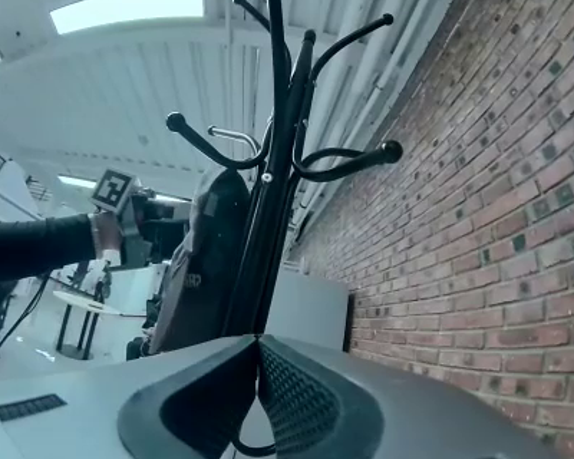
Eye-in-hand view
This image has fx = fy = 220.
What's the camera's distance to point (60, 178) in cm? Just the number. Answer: 257
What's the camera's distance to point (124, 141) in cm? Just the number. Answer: 231
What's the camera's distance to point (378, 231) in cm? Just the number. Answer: 125
